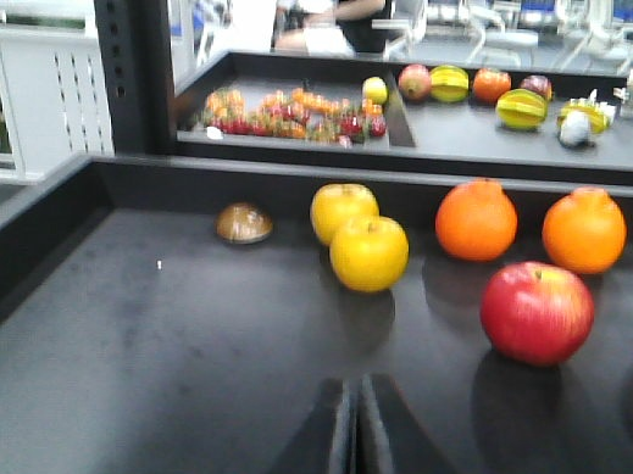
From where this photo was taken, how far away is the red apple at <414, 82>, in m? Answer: The depth is 1.464 m.
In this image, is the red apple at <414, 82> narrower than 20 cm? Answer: yes
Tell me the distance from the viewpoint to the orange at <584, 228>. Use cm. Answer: About 68.9 cm.
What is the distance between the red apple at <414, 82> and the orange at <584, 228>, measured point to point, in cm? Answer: Straight line: 88.5 cm.
